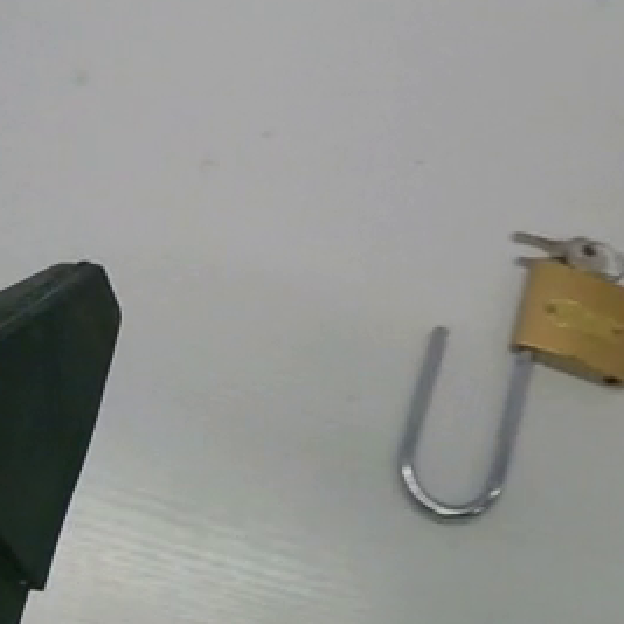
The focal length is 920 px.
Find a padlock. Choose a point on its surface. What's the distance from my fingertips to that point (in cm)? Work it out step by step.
Where the fingertips would meet: pixel (376, 279), depth ≈ 15.0 cm
Padlock: pixel (578, 321), depth ≈ 41.4 cm
Forward = object depth - fingertip depth = 41.4 - 15.0 = 26.4 cm
Right of the fingertips ≈ 8.3 cm
Down from the fingertips ≈ 4.8 cm
Distance = sqrt(forward^2 + right^2 + down^2) = sqrt(26.4^2 + 8.3^2 + 4.8^2) = 28.1 cm
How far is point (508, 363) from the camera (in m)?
0.411
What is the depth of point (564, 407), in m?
0.407
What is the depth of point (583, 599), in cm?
36.7
